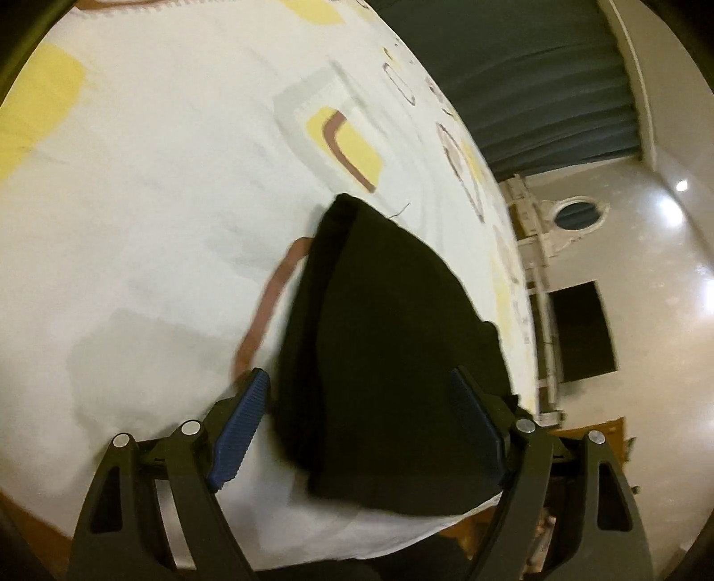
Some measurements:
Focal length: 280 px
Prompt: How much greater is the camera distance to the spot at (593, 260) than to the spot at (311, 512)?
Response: 187.2 cm

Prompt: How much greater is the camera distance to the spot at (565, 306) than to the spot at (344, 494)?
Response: 175.5 cm

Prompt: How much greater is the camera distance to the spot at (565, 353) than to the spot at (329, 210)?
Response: 151.1 cm

